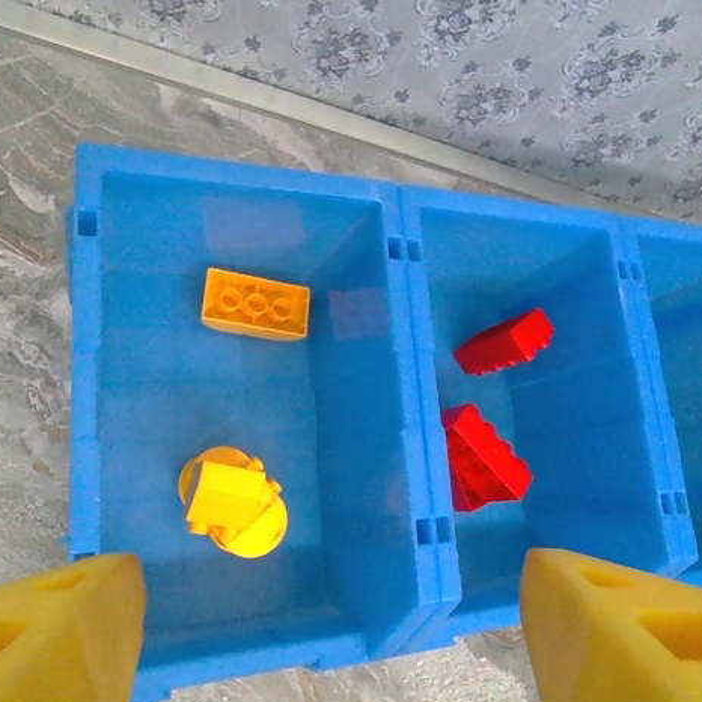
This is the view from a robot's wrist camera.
- If the two vertical halves of the frame changed places, would the small yellow block seen at (228, 494) be found to the right of the centre line? Return JSON.
- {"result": "yes"}
- Rejecting the object shown higher in the frame, which of the round yellow disc seen at (259, 543) or the flat orange studded brick seen at (256, 303) would be chosen? Return JSON.
- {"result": "the round yellow disc"}
